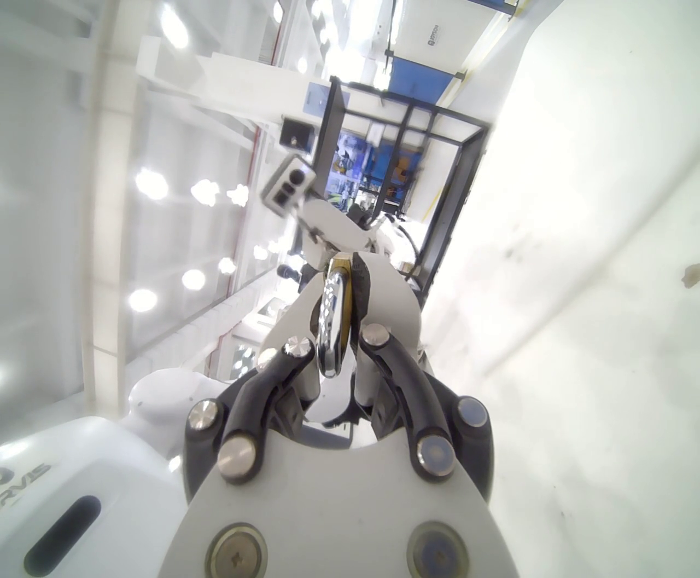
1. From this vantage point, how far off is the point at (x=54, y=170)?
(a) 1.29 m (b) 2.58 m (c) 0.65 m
b
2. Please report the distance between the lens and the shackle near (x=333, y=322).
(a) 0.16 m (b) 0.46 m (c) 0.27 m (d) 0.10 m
d
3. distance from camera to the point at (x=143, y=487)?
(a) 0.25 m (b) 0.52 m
a
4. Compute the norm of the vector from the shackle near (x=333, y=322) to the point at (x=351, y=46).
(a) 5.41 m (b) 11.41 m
a
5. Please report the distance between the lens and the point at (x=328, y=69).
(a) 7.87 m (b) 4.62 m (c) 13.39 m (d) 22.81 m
b
